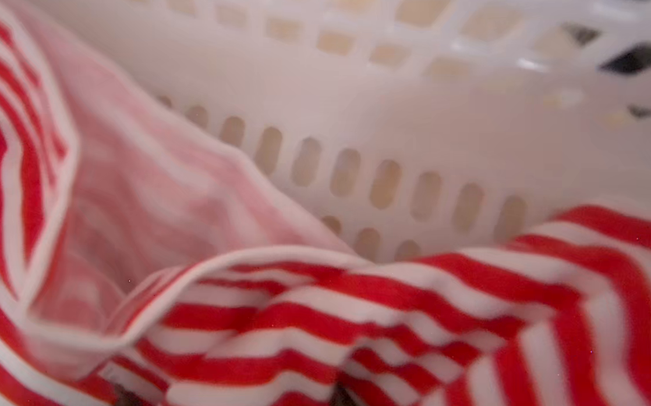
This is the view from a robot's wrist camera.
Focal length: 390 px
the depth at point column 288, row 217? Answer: Somewhere near 9.0 centimetres.
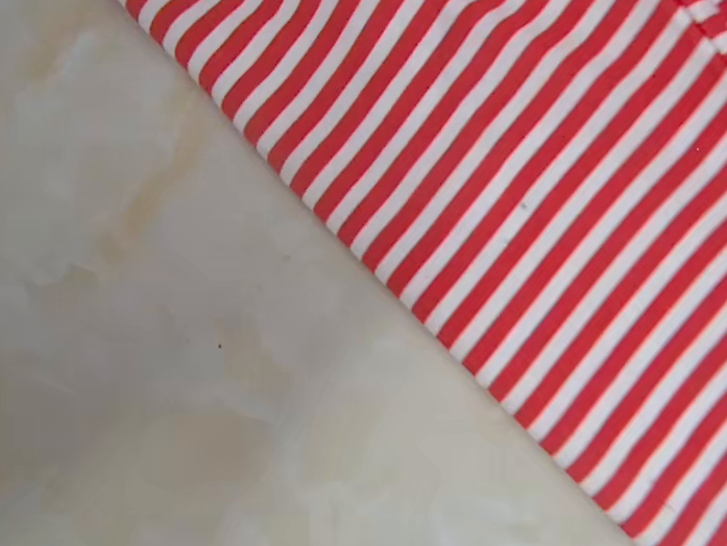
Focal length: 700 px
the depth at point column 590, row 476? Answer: Somewhere near 17.9 centimetres.
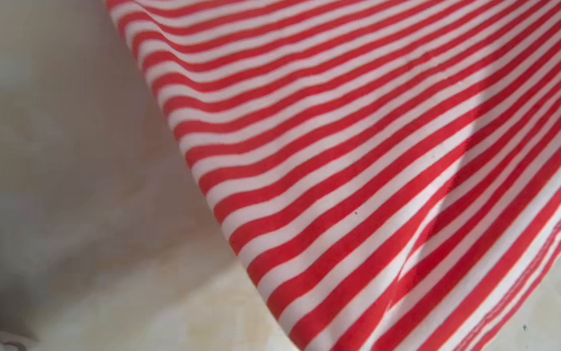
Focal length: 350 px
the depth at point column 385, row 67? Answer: Somewhere near 16.5 centimetres.
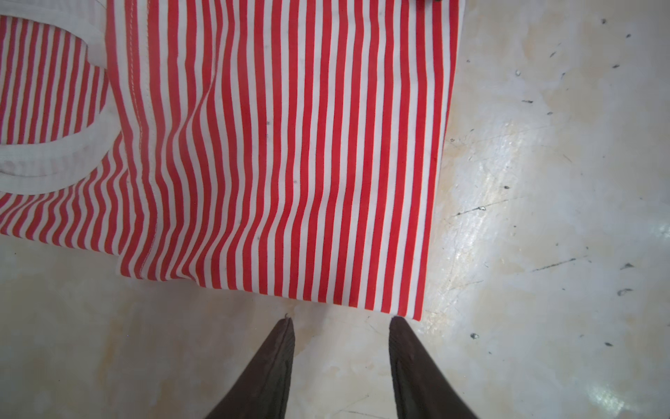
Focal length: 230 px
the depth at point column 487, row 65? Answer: Somewhere near 14.4 centimetres.
